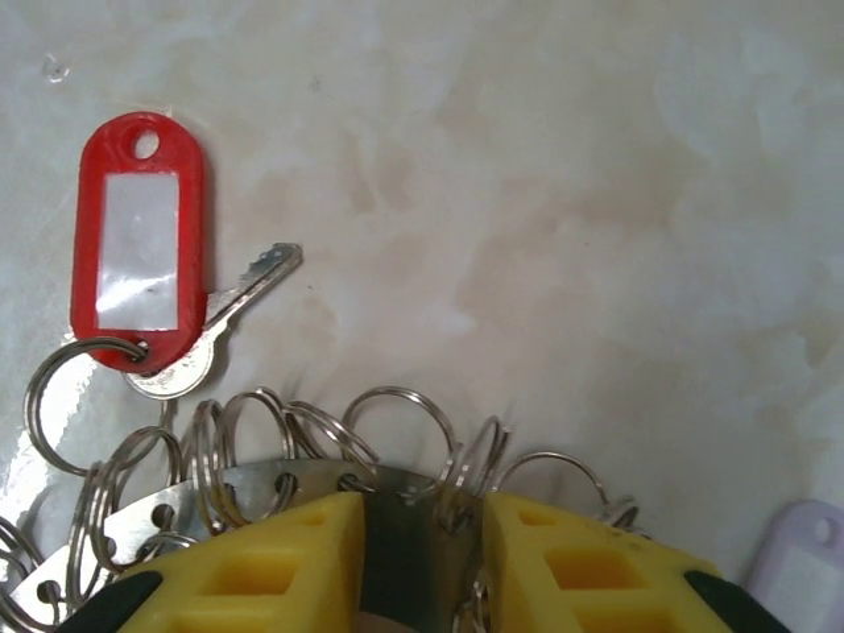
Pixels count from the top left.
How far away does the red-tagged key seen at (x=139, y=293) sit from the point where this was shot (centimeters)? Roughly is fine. 10 centimeters
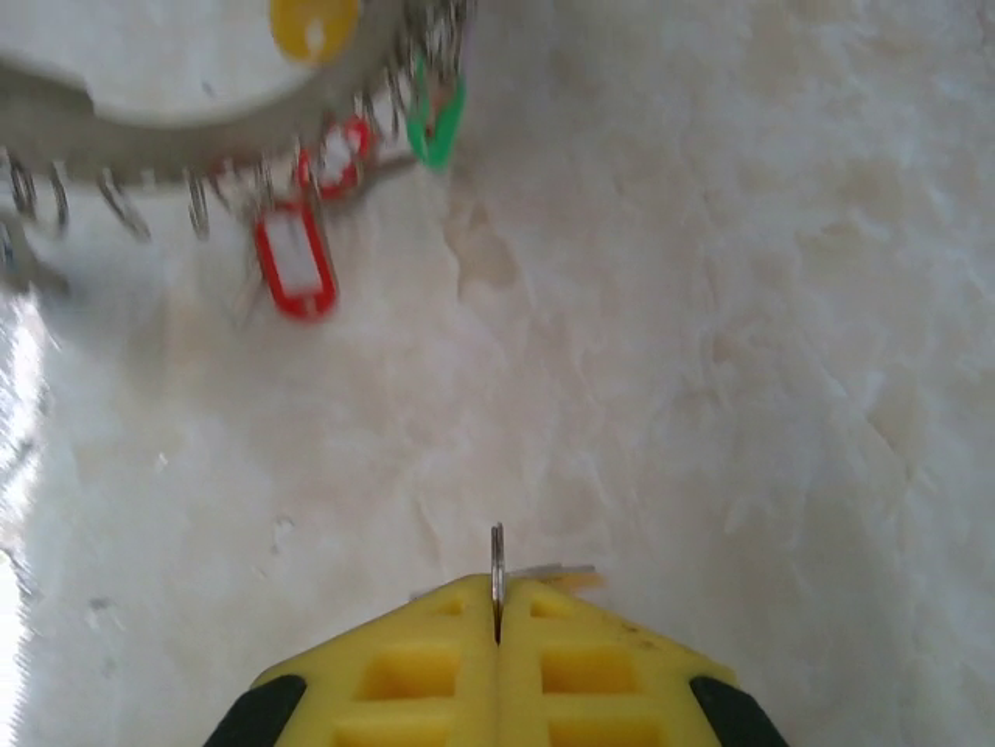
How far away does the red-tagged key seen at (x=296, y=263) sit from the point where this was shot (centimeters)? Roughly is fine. 23 centimeters
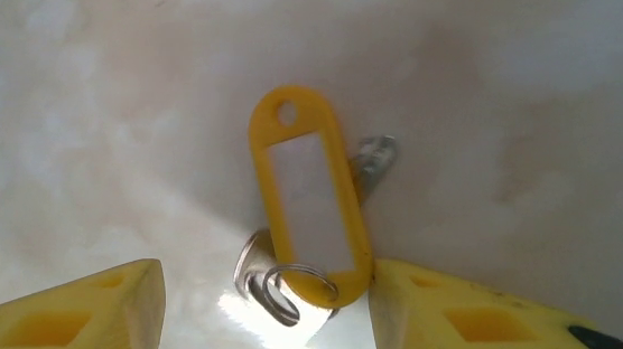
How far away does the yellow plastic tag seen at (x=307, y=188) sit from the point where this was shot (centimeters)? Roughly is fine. 10 centimeters
